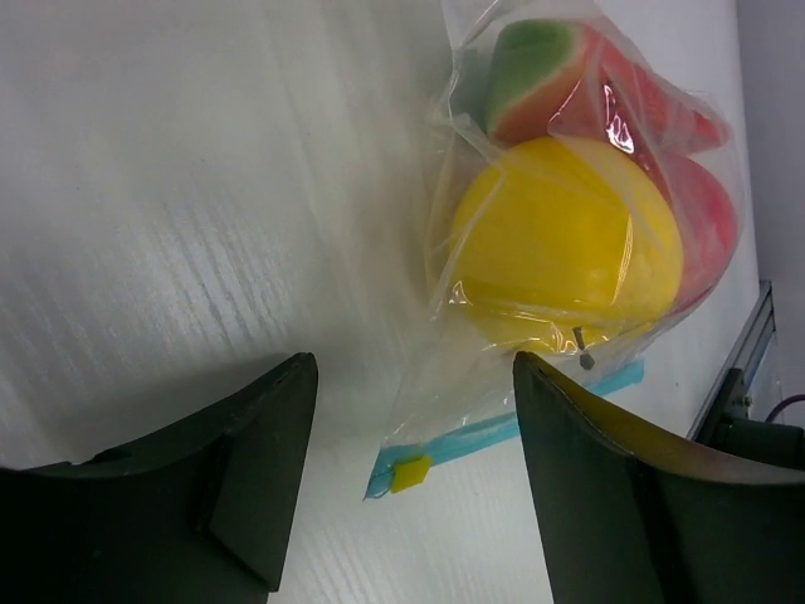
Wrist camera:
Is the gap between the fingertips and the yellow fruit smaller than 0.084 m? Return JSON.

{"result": true}

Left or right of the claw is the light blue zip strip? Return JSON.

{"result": "right"}

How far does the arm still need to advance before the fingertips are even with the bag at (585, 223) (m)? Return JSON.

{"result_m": 0.027}

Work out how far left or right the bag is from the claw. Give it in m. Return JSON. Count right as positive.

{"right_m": 0.049}

